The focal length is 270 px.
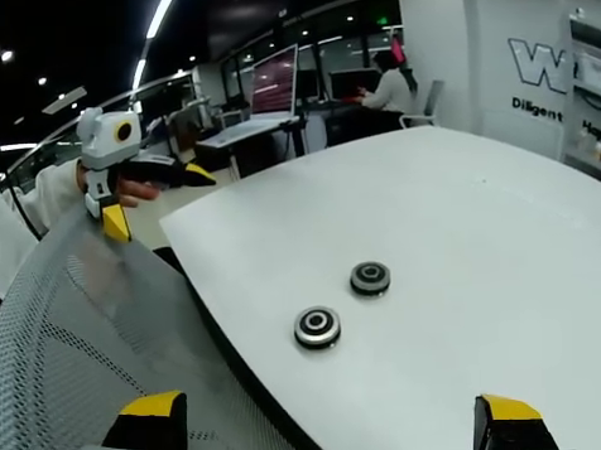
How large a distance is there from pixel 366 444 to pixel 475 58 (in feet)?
8.750

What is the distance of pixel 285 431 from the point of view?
17.8 cm

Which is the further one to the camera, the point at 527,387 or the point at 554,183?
the point at 554,183

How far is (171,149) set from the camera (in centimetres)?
344.4

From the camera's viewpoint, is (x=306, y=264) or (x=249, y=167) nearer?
(x=306, y=264)

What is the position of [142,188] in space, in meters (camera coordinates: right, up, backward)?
(-0.218, 0.057, -0.319)

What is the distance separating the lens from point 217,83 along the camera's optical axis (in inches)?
191.36

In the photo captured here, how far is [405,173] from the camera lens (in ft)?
1.861

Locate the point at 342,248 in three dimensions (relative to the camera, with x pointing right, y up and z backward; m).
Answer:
(0.056, -0.032, -0.350)

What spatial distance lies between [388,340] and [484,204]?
35.6 cm

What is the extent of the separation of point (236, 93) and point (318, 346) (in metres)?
5.655

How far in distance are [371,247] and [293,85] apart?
0.593 metres

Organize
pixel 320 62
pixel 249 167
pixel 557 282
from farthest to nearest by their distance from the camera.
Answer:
1. pixel 320 62
2. pixel 249 167
3. pixel 557 282

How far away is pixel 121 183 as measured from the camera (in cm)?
30.5

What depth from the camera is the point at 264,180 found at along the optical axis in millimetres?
643

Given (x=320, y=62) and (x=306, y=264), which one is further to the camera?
(x=320, y=62)

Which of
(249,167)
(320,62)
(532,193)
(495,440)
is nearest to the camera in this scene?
(495,440)

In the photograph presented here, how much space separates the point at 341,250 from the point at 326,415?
0.712 ft

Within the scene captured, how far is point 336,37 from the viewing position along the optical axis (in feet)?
10.916

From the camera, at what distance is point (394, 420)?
150 mm

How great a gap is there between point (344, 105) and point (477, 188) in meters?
2.030

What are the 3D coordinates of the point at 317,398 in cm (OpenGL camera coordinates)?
(1.1, -13.8, -18.0)

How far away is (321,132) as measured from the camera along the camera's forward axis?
7.177ft
